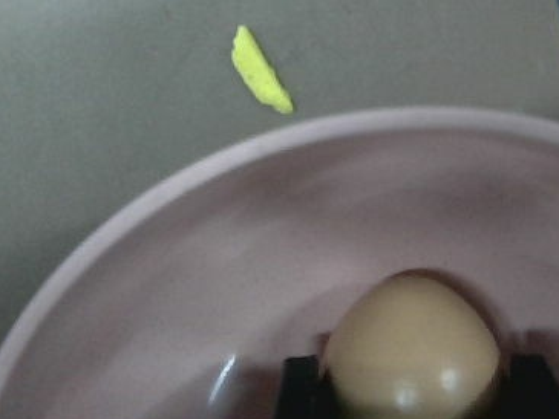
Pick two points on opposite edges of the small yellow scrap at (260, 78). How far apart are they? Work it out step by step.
Physical size ≈ 2.2 cm
Edges: (234, 36), (282, 114)
Size in the image = √((282 - 234)² + (114 - 36)²) = 92 px
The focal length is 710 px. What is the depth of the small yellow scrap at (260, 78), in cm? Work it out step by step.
Distance from the camera = focal length · physical size / size in the image = 710 · 2.2 / 92 = 17.0 cm
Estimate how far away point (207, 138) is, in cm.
17.5
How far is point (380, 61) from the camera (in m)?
0.173
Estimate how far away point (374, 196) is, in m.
0.151
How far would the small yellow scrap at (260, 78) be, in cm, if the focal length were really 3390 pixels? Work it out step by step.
Distance from the camera = focal length · physical size / size in the image = 3390 · 2.2 / 92 = 81.1 cm
